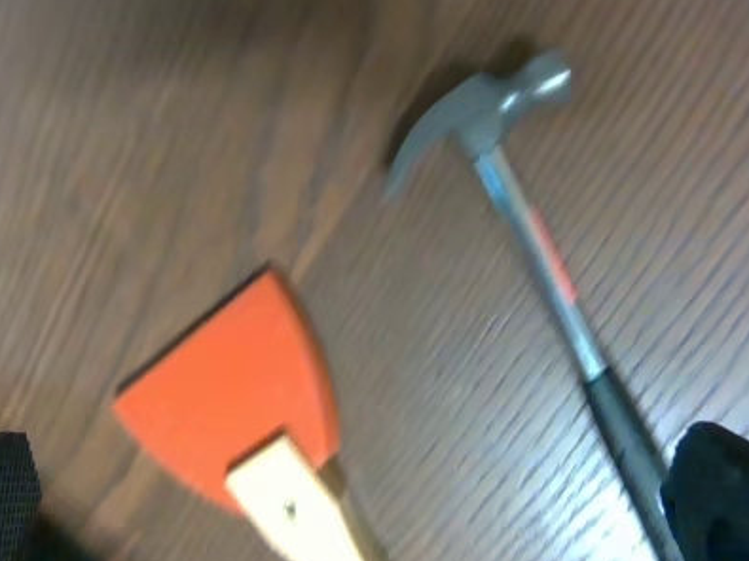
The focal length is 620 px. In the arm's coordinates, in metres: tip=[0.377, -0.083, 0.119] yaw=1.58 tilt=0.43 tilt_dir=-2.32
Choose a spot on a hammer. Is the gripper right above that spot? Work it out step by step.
Hammer: at (545, 271)
Going straight down, the gripper lands at: (440, 308)
Error right in the picture: about 0.034 m
Error up in the picture: about 0.015 m
Picture right, in the arm's axes = (cos(yaw), sin(yaw)) = (cos(1.58), sin(1.58)) = (-0.009, 1.000)
Picture up, in the arm's axes = (-sin(yaw), cos(yaw)) = (-1.000, -0.009)
Move = error right * picture right + error up * picture up = 0.034 * (-0.009, 1.000) + 0.015 * (-1.000, -0.009) = (-0.015, 0.034) m
Goal = tip + move = (0.377, -0.083) + (-0.015, 0.034) = (0.362, -0.049) m
Length of the move = sqrt((-0.015)^2 + 0.034^2) = 0.037 m
Lined up (within 0.02 m)? 0.037 >= 0.02, so no
